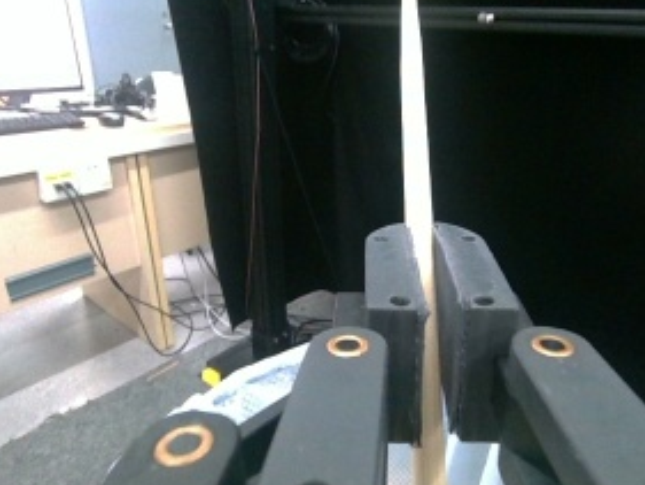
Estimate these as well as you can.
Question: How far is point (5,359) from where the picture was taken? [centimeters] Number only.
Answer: 168.2

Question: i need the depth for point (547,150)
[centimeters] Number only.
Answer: 94.6

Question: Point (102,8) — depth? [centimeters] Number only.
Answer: 397.7

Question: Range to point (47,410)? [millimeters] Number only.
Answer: 1462

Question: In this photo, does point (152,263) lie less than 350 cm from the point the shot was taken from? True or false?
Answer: true

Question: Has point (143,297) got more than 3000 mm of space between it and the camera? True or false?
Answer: false

